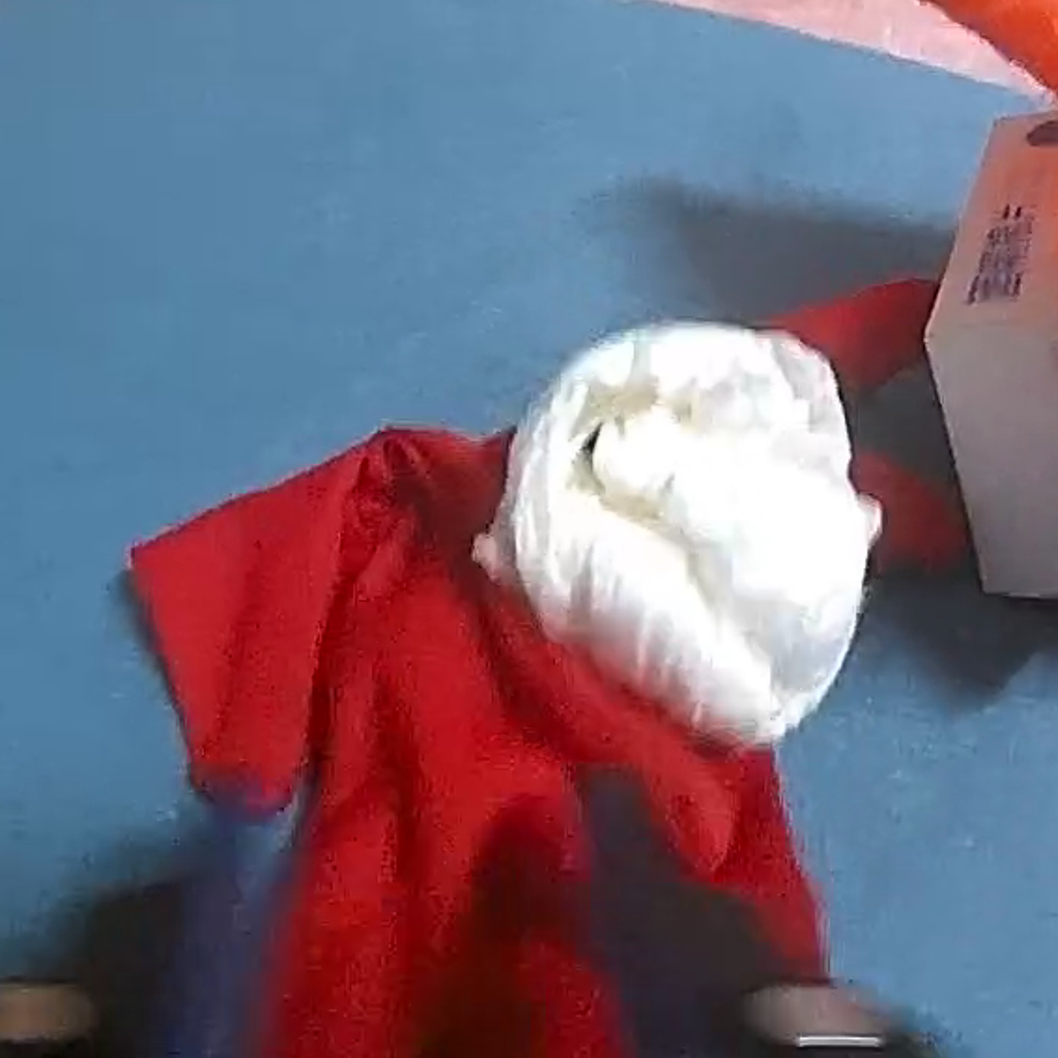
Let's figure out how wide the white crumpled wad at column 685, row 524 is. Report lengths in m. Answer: Roughly 0.052 m.
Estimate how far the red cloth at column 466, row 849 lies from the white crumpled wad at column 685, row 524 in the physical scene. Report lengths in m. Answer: About 0.050 m apart.
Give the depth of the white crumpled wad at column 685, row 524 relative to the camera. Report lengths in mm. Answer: That's 146 mm.
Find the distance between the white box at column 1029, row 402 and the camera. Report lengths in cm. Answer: Close to 16.3 cm.
